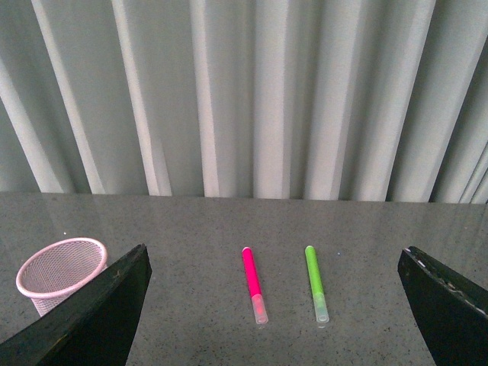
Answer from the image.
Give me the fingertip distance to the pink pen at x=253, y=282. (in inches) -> 13.7in.
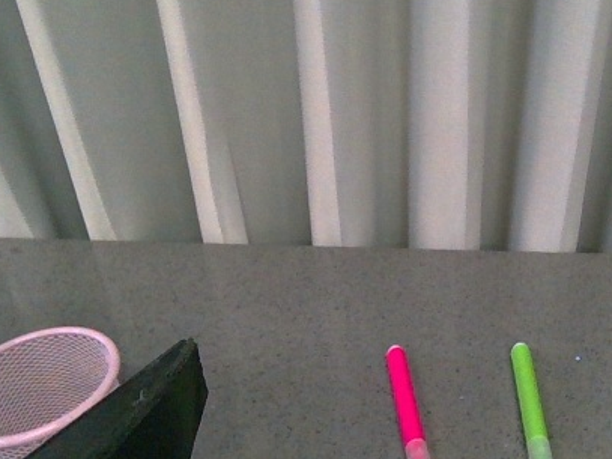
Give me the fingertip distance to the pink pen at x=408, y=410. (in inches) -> 13.8in.
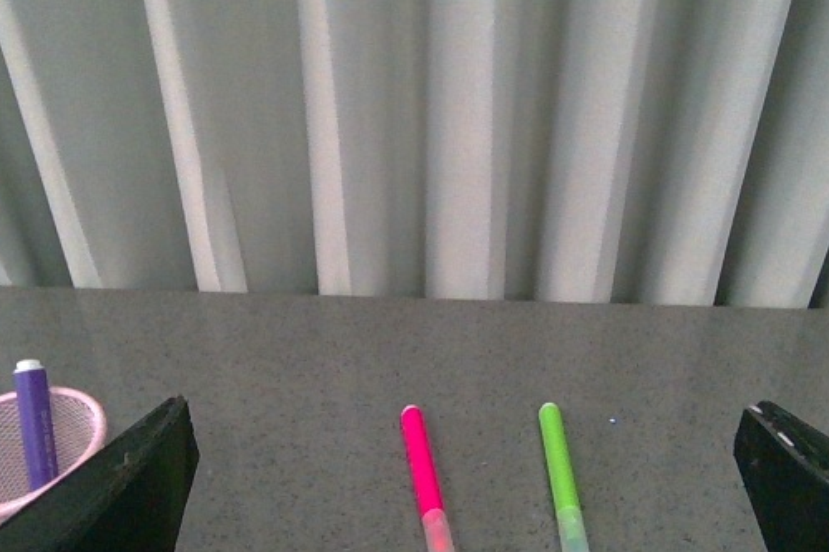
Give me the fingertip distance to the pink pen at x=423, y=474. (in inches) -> 13.7in.
